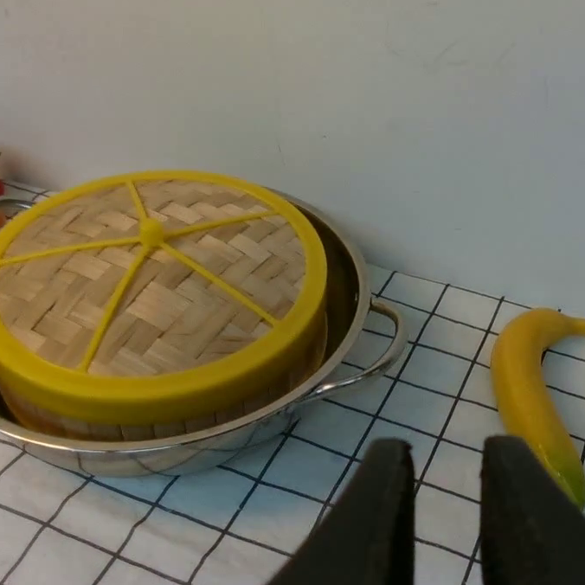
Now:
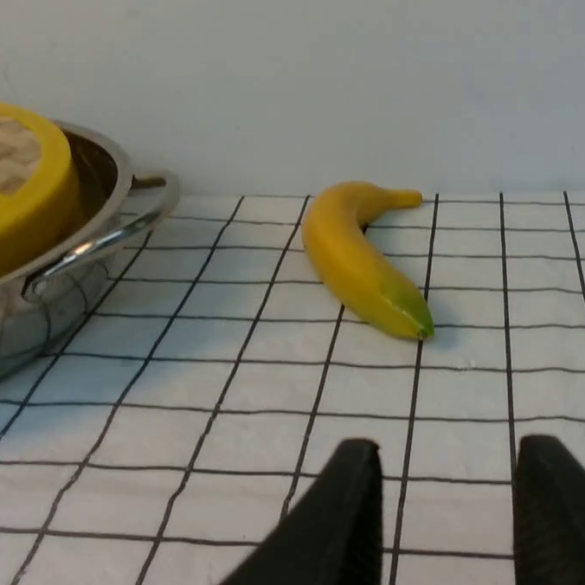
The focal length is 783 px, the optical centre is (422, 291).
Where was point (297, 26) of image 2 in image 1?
[530, 168]
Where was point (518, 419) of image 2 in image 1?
out of view
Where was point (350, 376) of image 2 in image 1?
hidden
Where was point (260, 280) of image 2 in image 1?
[448, 393]
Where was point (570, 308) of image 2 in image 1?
out of view
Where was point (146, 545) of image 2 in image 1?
out of view
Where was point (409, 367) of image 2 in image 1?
hidden
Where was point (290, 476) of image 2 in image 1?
out of view
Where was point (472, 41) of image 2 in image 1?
out of view
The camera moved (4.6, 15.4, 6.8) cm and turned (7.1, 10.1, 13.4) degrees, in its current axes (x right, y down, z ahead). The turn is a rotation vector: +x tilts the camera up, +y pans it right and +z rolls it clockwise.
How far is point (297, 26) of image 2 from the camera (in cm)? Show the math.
In image 1: (530, 168)
Lens distortion: small
Corrected for the turn = (530, 168) rotated by (-7.1, -10.1, -13.4) degrees = (372, 261)
Parallax in y = 261 - 26 = 235 px
Pixels from centre = 261 - 291 = -30 px
Depth = (focal length * move down - pixels from centre * move ahead) / parallax = (783 * 15.4 - (-30) * 6.8) / 235 = (12058.2 - (-204)) / 235 = 12262.2 / 235 = 52.2 cm
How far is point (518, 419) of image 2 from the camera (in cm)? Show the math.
In image 1: out of view, so can't triangulate
Depth by eye ≈ 37.4 cm
